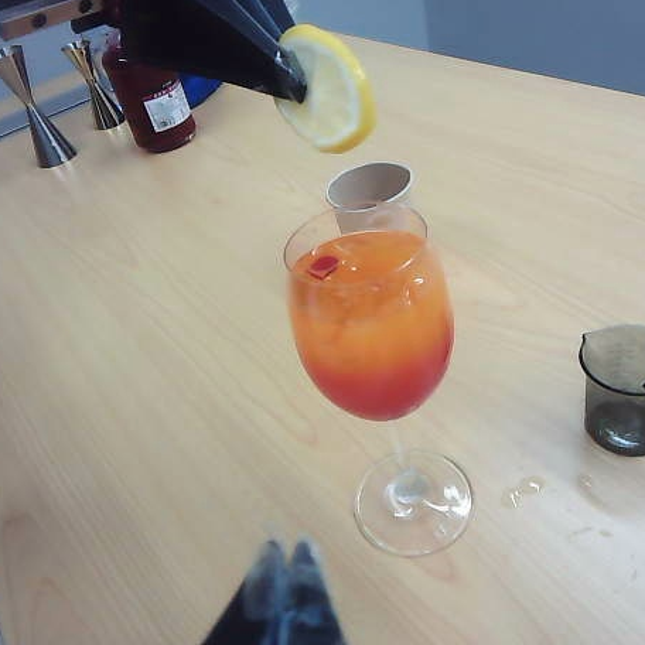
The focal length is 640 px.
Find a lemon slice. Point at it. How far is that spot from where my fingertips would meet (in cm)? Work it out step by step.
Where the fingertips would meet: at (290, 554), depth ~ 9.6 cm
Lemon slice: at (334, 118), depth ~ 26.0 cm
Ahead = object depth - fingertip depth = 26.0 - 9.6 = 16.4 cm
Right of the fingertips ~ 0.3 cm
Down from the fingertips ~ -11.2 cm
Total distance = sqrt(ahead**2 + right**2 + down**2) = sqrt(16.4**2 + 0.3**2 + (-11.2)**2) = 19.9 cm
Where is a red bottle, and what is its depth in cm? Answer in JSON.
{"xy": [149, 92], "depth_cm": 84.8}
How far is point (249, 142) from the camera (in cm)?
88.0
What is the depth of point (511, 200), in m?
0.647
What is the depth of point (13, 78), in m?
0.894
